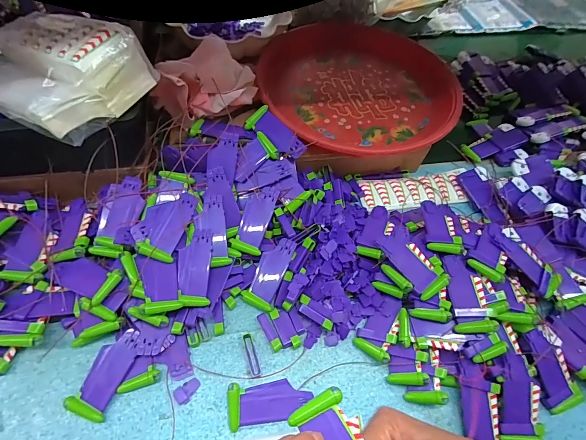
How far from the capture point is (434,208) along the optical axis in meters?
0.450

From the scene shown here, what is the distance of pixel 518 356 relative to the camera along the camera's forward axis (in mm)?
349

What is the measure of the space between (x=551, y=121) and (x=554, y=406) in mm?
502

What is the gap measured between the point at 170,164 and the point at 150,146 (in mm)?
45

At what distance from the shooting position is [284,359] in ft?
1.215

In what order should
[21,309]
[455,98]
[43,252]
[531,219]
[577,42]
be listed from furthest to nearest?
[577,42]
[455,98]
[531,219]
[43,252]
[21,309]

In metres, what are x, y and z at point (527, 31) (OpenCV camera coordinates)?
(0.591, -0.476, 0.816)

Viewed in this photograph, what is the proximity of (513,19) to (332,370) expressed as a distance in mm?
977

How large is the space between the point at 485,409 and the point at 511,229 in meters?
0.229

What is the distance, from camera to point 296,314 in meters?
0.388

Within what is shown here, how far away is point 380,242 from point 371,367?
0.147 m

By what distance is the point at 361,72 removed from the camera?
1.837ft

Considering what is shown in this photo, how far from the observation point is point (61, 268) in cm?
37.4

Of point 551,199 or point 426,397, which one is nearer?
point 426,397

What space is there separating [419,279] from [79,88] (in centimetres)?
40.5

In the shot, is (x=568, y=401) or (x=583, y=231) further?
(x=583, y=231)

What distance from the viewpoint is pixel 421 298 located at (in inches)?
14.76

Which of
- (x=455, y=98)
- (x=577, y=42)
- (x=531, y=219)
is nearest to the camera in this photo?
(x=531, y=219)

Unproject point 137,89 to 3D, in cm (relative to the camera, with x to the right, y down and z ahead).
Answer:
(-16.6, -13.9, 34.7)

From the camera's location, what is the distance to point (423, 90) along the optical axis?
54.5cm

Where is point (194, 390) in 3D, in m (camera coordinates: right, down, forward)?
(-0.105, 0.183, 0.347)

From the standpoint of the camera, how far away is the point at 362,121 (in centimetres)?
49.2
